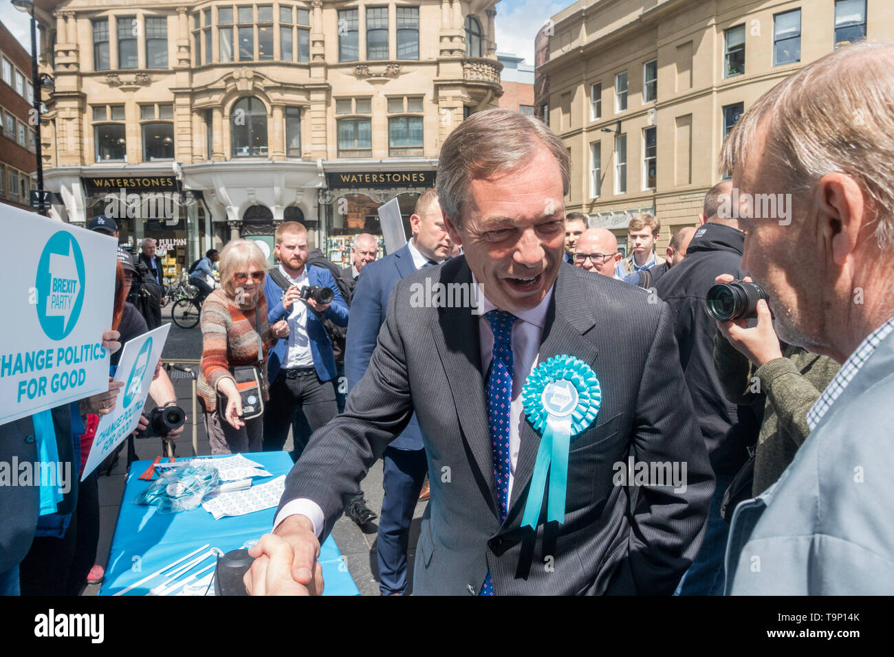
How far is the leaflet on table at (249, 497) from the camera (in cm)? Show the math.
Endpoints: (204, 509), (284, 486)
Actual size ≈ 37.3 cm
Size in the image = √((284 − 204)² + (509 − 486)²) = 83 px
Focal length ≈ 580 px
Depth = focal length × actual size ÷ size in the image = 580 × 37.3 ÷ 83 = 260.7 cm
